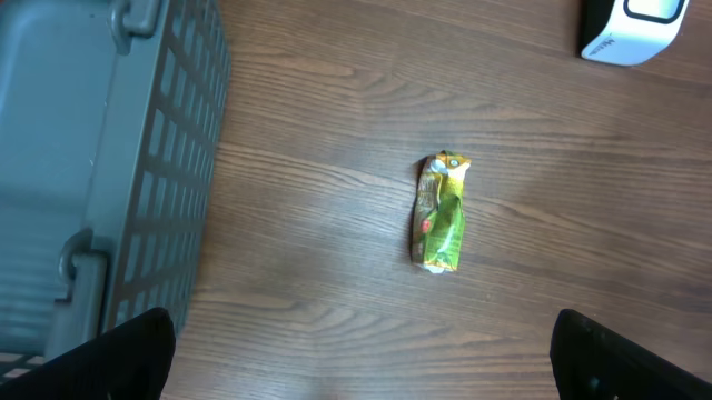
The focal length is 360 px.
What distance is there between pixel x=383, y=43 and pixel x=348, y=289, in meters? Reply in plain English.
distance from pixel x=383, y=43 to pixel x=348, y=289 is roughly 0.302 meters
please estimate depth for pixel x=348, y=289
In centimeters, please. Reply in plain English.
The distance from the camera to pixel x=348, y=289 is 42.0 centimeters.
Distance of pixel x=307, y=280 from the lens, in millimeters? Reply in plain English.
From where the picture was taken, pixel x=307, y=280 is about 416 millimeters away.
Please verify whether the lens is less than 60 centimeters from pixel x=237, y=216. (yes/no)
Yes.
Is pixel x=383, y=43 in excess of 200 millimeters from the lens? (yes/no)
Yes.
